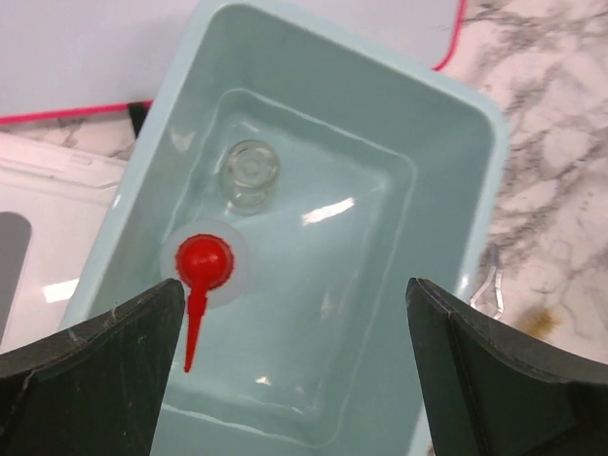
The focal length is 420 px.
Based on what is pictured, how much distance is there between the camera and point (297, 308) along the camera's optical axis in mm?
379

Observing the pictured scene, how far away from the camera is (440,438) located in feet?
0.364

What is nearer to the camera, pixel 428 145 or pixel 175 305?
pixel 175 305

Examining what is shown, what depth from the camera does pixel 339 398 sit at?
0.353 meters

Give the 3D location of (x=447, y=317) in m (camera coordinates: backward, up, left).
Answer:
(-0.106, -0.023, -0.037)

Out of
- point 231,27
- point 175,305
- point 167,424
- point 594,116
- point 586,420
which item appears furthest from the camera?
point 594,116

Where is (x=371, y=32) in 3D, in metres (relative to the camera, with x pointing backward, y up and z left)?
(-0.357, 0.165, -0.057)

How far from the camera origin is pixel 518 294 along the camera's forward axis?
42.6cm

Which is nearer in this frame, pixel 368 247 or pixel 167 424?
pixel 167 424

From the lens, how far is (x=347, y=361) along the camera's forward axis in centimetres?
36.7

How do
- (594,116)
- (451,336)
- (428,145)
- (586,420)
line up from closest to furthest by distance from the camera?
(586,420) → (451,336) → (428,145) → (594,116)

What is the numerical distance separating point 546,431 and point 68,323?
21.9 centimetres

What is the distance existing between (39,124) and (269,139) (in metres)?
0.189

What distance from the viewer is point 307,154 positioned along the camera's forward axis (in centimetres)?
39.4

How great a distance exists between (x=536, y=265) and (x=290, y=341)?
27.0 cm

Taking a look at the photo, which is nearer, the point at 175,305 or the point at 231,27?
the point at 175,305

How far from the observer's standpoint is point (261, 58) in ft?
0.975

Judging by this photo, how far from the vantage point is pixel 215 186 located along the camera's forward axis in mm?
376

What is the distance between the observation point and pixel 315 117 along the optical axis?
356 mm

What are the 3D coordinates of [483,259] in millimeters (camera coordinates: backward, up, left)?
(-422, -32, -183)

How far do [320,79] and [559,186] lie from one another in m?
0.311

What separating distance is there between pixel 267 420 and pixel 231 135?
246 mm

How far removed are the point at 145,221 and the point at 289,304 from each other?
0.531 feet
